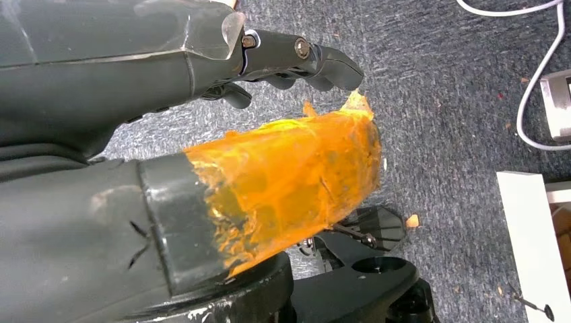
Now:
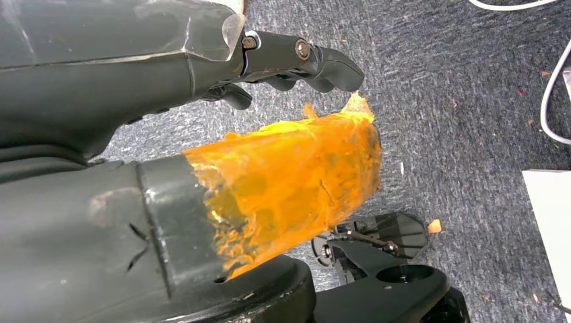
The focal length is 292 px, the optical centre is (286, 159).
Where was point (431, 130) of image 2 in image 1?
[415, 129]
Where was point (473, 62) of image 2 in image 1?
[458, 64]
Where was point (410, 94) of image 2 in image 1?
[397, 92]
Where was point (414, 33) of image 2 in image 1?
[404, 32]
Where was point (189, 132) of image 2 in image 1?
[177, 118]
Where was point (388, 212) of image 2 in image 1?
[370, 205]
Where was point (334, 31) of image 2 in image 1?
[327, 24]
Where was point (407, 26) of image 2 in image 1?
[398, 25]
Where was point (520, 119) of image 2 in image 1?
[498, 122]
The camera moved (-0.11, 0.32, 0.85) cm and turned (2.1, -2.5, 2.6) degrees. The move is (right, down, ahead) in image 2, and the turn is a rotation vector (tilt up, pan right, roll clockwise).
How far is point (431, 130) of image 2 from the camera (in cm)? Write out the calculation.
In image 1: (415, 129)
Lens distortion: small
Without the rotation = (415, 129) rotated by (-2.1, 2.5, -2.6) degrees = (429, 133)
Disparity in y = 133 - 130 = 3 px, too small to triangulate
Depth by eye ≈ 57.5 cm
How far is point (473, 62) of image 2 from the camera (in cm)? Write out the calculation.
In image 1: (458, 64)
Lens distortion: small
Without the rotation = (458, 64) rotated by (-2.1, 2.5, -2.6) degrees = (469, 65)
Disparity in x = 469 - 473 = -4 px, too small to triangulate
Depth by eye ≈ 54.1 cm
